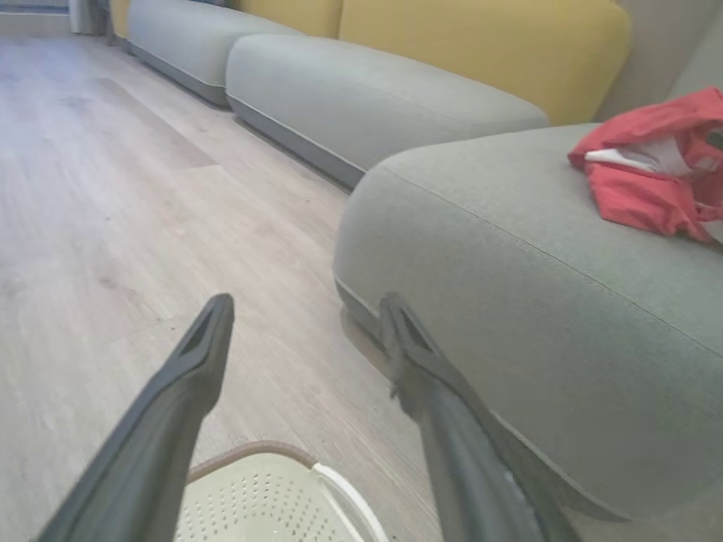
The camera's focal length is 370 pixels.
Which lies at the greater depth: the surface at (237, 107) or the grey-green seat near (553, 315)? the surface at (237, 107)
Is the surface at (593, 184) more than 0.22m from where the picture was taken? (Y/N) Y
